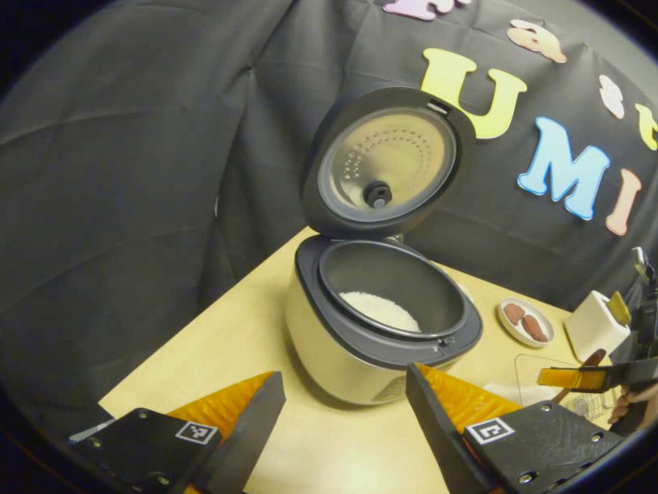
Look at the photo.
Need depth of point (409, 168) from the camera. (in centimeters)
It's roughly 37.1 centimeters from the lens.

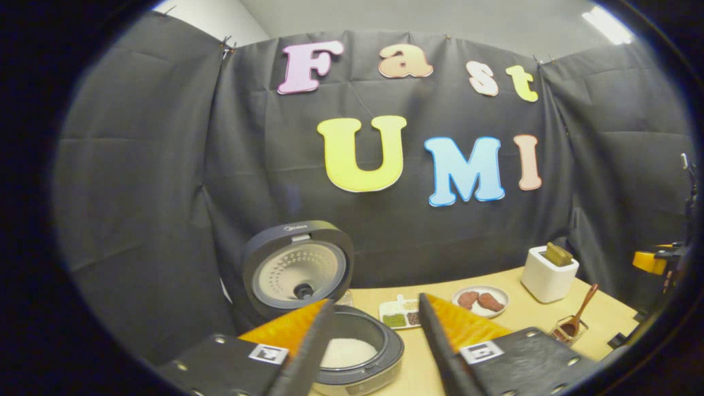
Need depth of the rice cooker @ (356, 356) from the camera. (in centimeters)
It's roughly 40.3 centimeters from the lens.

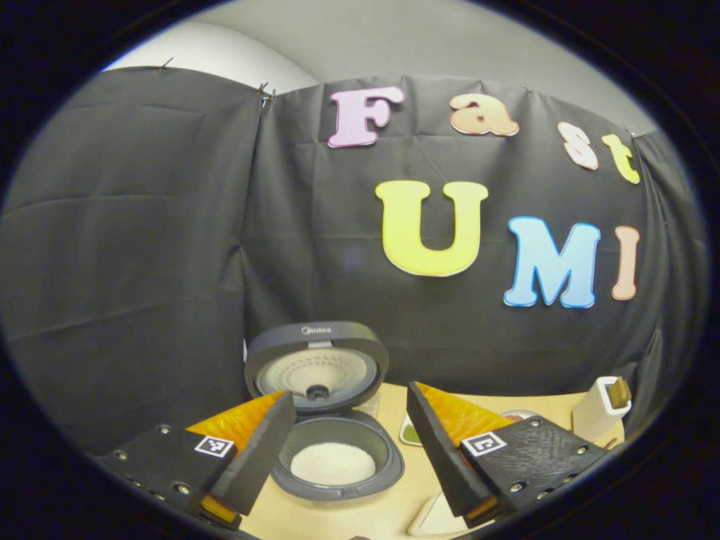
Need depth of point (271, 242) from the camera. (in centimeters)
It's roughly 85.5 centimeters from the lens.

